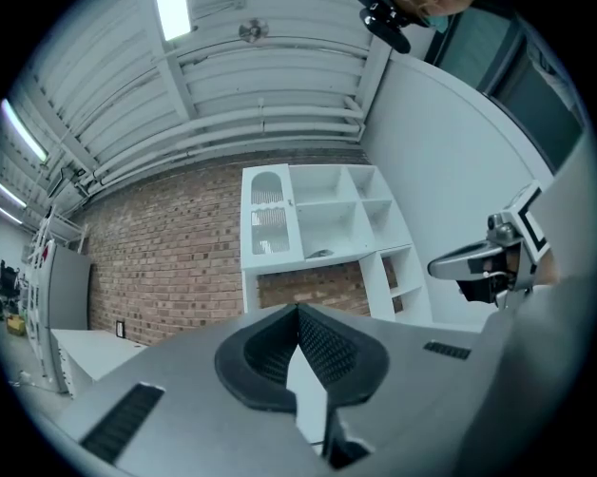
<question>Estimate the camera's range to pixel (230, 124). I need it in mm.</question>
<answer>It's about 1160 mm away.</answer>
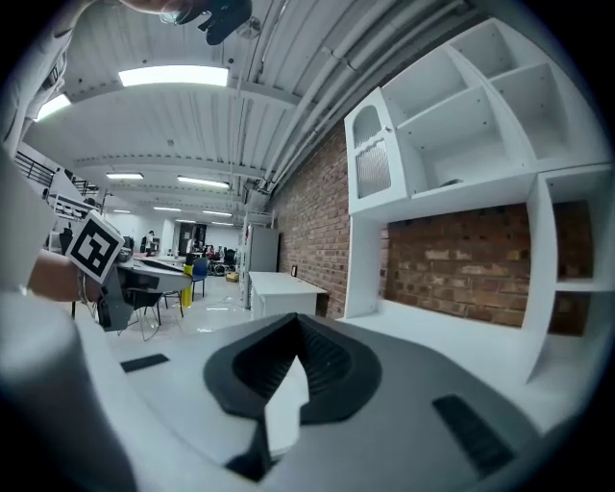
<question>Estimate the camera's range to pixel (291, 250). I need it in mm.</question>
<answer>It's about 2226 mm away.</answer>
